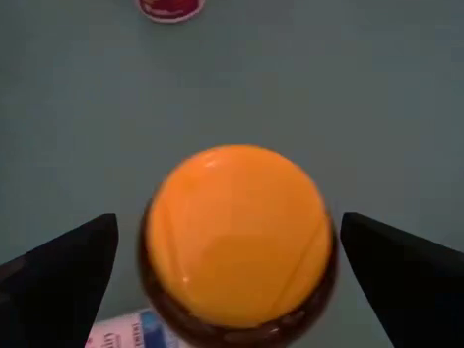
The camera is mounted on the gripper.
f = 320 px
Q: How far are the gripper fingertips from the yellow lid? Use inches.
A: approx. 1.2 in
